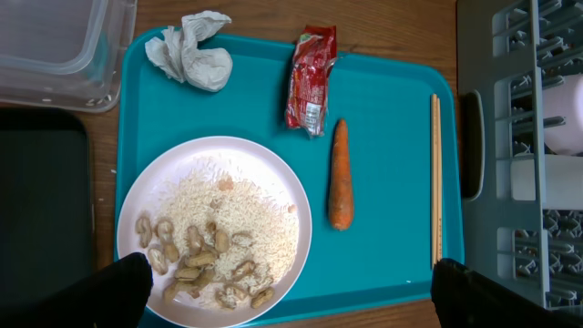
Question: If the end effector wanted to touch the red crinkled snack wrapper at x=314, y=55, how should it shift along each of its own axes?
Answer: 26 mm to the right, 36 mm up, 288 mm forward.

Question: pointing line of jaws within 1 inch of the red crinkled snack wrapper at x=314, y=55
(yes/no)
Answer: No.

